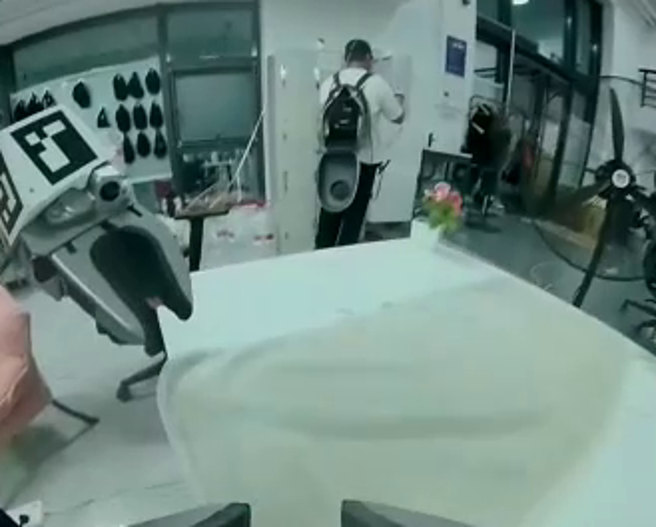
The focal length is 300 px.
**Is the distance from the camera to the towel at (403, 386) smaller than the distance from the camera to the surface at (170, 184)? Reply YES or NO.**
YES

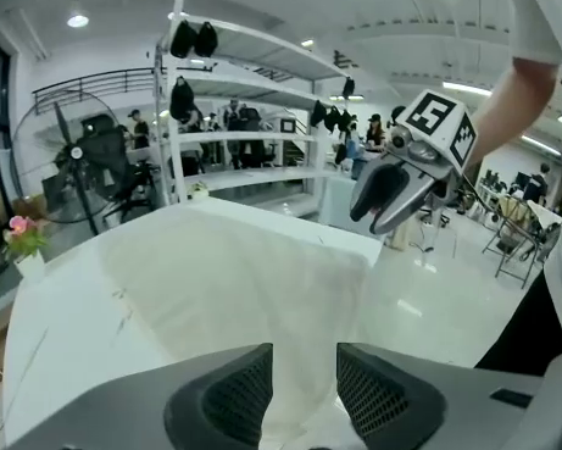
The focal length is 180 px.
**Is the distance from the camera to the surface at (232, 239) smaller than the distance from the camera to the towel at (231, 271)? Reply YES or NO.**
NO

